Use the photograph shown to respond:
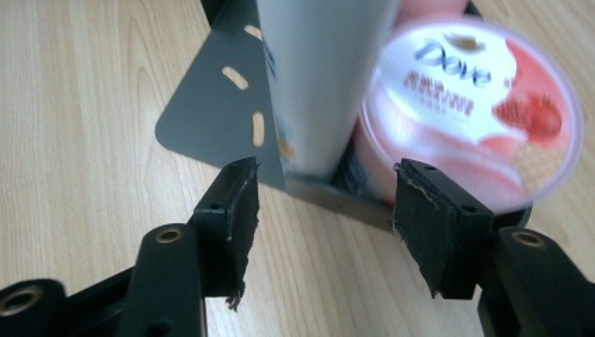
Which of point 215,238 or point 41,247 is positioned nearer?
point 215,238

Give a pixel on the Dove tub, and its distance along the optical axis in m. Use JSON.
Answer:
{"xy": [477, 90], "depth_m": 0.133}

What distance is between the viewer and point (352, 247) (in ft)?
0.60

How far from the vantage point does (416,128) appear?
0.13 m

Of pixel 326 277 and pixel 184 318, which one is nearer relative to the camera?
pixel 184 318

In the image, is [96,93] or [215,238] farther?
[96,93]

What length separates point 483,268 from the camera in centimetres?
7.1

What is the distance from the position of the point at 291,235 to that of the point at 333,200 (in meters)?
0.04

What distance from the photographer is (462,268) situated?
0.07m

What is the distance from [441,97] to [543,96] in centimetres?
4.5

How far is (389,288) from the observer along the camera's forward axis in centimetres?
17.5

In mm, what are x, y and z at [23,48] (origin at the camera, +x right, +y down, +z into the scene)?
(-208, -91, 230)

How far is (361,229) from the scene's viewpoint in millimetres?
186

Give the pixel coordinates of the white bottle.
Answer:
(323, 69)

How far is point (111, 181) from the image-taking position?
19.6 centimetres

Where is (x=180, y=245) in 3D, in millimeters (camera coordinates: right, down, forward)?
(-25, 17, 66)

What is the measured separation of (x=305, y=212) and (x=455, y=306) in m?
0.10

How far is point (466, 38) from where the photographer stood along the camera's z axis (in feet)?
0.47

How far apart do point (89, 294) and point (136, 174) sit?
0.15 m
